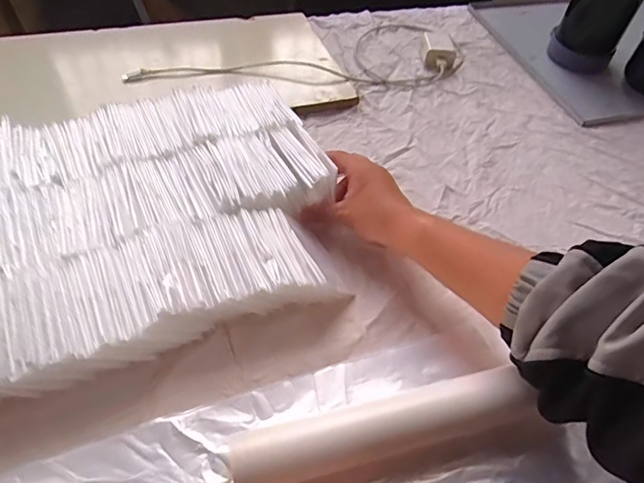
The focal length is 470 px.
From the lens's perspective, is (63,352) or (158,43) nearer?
(63,352)

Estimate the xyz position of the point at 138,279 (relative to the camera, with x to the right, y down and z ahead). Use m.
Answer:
(-0.146, 0.030, 0.372)

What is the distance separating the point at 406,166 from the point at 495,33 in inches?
14.91

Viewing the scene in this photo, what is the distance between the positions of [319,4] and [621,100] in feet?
5.796

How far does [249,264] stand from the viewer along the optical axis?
391 mm

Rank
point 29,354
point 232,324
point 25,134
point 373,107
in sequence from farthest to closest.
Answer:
point 373,107 > point 25,134 > point 232,324 > point 29,354

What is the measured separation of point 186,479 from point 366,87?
51.4cm

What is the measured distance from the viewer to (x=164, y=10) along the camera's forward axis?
1615 mm

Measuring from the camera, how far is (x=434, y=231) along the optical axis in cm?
39.1

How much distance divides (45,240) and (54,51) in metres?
1.586

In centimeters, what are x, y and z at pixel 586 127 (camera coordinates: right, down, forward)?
(35.3, -15.2, 62.5)

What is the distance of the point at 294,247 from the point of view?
0.404m

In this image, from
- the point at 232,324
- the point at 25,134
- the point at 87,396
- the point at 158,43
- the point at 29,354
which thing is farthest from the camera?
the point at 158,43

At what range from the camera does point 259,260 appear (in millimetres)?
394

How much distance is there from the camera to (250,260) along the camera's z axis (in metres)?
0.394

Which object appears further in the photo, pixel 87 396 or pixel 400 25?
pixel 400 25

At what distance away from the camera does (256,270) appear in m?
0.388

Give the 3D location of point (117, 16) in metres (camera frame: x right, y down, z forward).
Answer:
(-0.618, -0.681, 1.416)

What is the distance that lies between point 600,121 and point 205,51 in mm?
1583

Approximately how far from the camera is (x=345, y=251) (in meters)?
0.467

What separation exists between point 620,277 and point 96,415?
370mm

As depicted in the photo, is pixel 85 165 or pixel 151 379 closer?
pixel 151 379

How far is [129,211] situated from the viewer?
41.2 centimetres
